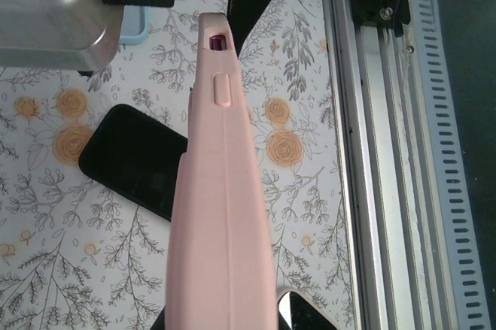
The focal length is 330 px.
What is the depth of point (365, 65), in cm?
37.1
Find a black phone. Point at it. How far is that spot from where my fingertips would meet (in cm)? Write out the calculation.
Where the fingertips would meet: pixel (219, 297), depth ≈ 9.5 cm
Black phone: pixel (133, 150), depth ≈ 29.6 cm
Forward = object depth - fingertip depth = 29.6 - 9.5 = 20.1 cm
Right of the fingertips ≈ -7.4 cm
Down from the fingertips ≈ -6.1 cm
Distance = √(forward² + right² + down²) = √(20.1² + (-7.4)² + (-6.1)²) = 22.3 cm
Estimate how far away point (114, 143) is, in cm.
29.4
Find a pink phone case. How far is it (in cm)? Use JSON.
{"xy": [222, 319], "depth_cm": 6.0}
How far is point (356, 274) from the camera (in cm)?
32.7
